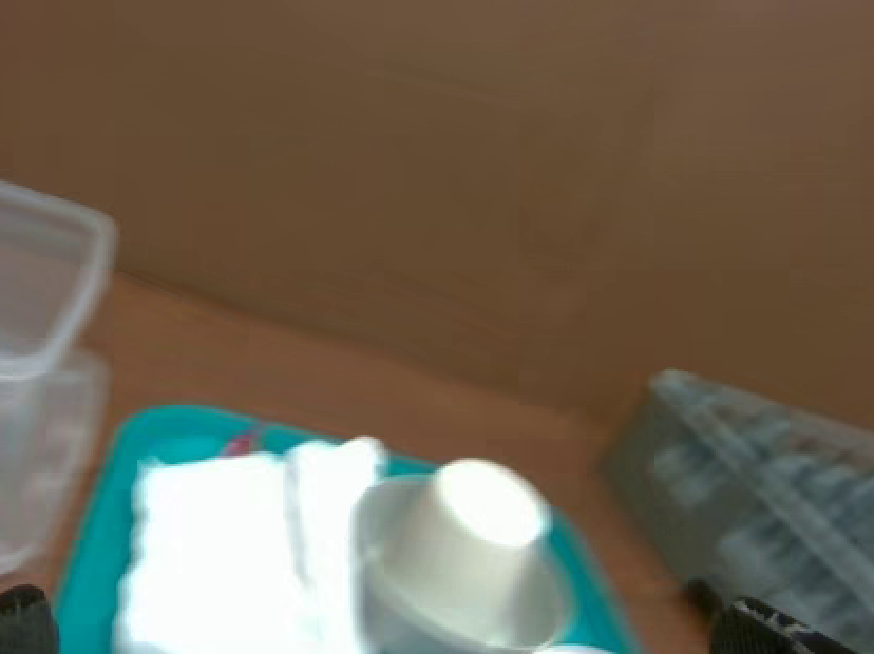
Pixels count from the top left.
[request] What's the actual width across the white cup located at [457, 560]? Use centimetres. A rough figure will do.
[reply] Approximately 6 cm
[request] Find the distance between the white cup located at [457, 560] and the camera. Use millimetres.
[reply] Approximately 309 mm
